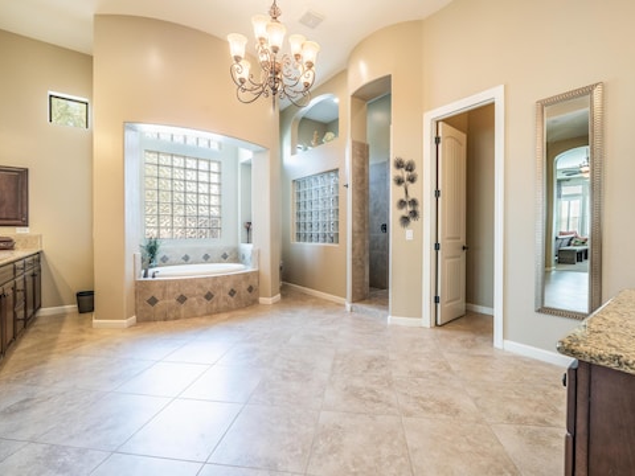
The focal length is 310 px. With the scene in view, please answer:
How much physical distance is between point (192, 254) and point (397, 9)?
4868mm

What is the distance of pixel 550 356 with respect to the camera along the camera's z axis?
2.57 m

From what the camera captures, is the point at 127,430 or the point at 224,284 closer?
the point at 127,430

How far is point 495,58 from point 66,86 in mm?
5438

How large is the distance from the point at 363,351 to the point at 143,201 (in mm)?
4443

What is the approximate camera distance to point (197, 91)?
13.5ft

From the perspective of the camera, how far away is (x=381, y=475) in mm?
1457

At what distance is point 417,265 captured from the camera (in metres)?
3.67

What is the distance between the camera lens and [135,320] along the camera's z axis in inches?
156

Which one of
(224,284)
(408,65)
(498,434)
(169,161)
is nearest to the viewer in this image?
(498,434)

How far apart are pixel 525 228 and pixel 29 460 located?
3756 millimetres

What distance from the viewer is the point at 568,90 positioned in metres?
2.45

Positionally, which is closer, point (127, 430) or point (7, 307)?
point (127, 430)

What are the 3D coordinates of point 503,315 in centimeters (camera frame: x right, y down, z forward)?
(181, 75, 291)

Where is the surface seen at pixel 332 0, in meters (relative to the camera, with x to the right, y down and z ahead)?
(0.18, -2.59, 3.37)

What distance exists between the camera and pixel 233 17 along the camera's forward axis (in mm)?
3784

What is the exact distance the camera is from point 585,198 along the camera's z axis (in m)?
2.36

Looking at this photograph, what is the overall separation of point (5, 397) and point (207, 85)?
374 centimetres

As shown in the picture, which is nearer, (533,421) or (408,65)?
(533,421)

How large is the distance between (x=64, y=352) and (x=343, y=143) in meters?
4.24

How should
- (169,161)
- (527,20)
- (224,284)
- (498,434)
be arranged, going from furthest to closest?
(169,161) → (224,284) → (527,20) → (498,434)

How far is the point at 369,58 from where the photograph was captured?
4.01 m

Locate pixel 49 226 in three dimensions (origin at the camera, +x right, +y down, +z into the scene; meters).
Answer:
(-3.60, -0.15, 4.39)
